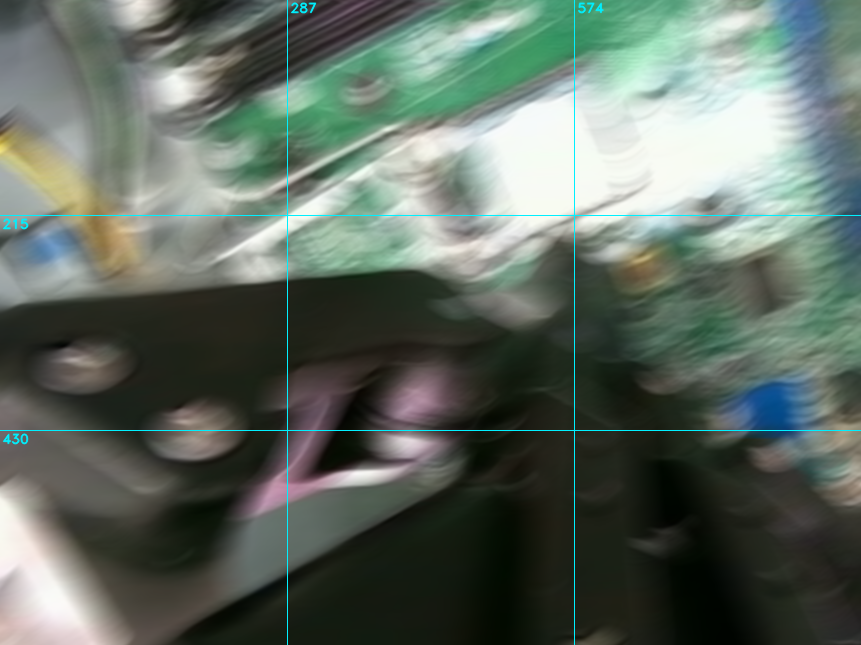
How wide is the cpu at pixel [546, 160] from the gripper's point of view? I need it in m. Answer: 0.040 metres or so.
